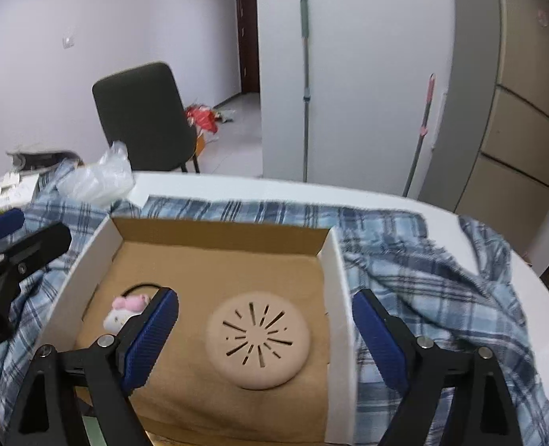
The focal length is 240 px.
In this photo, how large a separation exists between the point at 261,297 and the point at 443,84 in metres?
1.273

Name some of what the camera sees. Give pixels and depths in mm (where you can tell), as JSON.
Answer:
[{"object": "bunny", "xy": [123, 312]}, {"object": "tan round slotted disc", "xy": [258, 340], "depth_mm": 166}]

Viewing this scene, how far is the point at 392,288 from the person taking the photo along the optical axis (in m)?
0.210

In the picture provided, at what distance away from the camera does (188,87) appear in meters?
2.360

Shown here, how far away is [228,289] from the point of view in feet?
0.707

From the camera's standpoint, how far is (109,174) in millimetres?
316

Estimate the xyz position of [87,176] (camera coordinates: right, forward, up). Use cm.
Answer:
(-28.3, 28.6, 7.2)

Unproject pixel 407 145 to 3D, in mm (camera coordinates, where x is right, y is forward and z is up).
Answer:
(703, 1095, 402)

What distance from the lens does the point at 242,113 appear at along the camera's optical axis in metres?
2.947

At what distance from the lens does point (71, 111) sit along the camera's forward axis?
3.639ft

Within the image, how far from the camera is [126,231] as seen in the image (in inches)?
9.45

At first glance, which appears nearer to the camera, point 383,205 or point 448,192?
point 383,205

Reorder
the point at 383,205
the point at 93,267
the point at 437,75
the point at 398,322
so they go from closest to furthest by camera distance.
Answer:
the point at 398,322, the point at 93,267, the point at 383,205, the point at 437,75

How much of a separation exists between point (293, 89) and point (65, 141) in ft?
5.001

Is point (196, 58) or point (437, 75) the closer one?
point (437, 75)

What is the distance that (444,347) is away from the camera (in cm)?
15.6

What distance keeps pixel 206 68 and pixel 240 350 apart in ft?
10.693

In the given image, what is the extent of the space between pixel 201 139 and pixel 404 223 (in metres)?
2.149
